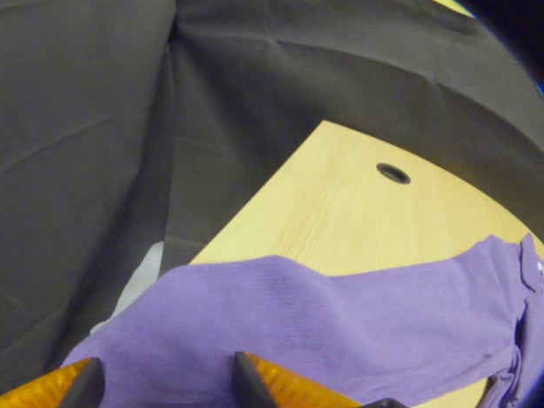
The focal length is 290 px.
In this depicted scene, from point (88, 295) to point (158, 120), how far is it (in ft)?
1.838

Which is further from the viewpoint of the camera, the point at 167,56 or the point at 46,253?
the point at 167,56

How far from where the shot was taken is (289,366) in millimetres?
121

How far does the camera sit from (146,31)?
544 mm

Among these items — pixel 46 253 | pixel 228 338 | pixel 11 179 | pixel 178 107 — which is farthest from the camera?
pixel 178 107

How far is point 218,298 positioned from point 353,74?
1.760 ft

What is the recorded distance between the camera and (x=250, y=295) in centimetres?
14.7

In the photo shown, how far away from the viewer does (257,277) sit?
0.512ft

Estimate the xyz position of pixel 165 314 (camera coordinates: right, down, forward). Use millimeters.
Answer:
(-50, 62, 121)

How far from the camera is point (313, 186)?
0.269 metres

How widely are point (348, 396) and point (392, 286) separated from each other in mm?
92

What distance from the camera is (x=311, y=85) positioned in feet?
1.784

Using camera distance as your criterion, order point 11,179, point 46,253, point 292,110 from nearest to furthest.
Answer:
point 11,179 → point 46,253 → point 292,110

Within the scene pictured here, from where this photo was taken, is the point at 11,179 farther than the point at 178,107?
No

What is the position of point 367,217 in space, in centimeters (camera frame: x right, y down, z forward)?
(8.8, 1.1, 24.4)

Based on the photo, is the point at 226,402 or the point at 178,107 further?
the point at 178,107

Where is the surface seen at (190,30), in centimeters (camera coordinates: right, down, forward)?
(-14.7, -51.3, 57.3)

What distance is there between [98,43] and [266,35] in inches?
14.24

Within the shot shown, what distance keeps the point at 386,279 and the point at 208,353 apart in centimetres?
13.4

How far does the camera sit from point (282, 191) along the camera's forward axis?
0.823 feet

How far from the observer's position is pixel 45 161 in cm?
38.9

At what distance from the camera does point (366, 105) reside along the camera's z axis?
51.4 cm

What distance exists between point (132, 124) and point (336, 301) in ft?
2.092
